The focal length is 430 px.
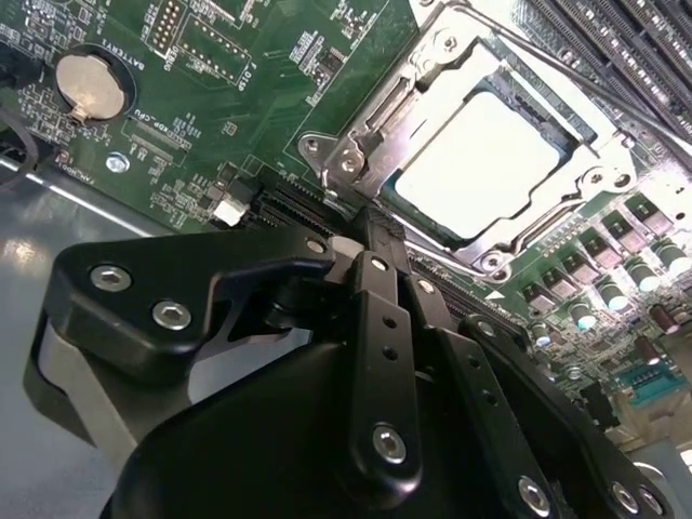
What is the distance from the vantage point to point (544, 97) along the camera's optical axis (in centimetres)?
13.3

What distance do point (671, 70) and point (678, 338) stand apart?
13.1cm

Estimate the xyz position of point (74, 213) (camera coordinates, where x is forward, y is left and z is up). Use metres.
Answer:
(0.157, 0.100, 0.016)

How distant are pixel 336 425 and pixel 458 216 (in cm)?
10.5

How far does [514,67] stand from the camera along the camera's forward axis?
0.417ft

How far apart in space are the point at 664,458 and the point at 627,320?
69mm

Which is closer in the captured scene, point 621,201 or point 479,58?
point 479,58

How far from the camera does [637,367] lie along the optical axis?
0.218m

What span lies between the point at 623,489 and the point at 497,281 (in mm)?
108

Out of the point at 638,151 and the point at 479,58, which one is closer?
the point at 479,58

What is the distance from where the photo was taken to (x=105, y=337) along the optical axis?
0.225 feet

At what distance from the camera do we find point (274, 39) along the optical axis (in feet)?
0.418

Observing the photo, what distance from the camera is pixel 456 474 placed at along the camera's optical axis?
0.238 ft

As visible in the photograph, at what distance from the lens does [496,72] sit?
0.418 ft

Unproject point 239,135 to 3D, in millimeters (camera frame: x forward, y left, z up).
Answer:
(147, 36, 41)

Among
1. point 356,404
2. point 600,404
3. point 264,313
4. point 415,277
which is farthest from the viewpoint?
point 600,404

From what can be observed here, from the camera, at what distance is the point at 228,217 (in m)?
0.146

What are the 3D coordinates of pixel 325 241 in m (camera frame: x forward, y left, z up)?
(0.126, 0.005, 0.004)

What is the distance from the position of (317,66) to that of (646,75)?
0.100 metres

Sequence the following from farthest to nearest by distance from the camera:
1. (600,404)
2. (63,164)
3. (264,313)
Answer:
(600,404)
(63,164)
(264,313)

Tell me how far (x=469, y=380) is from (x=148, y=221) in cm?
13.7

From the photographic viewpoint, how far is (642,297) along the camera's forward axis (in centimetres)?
18.9

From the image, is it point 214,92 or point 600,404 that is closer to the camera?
point 214,92
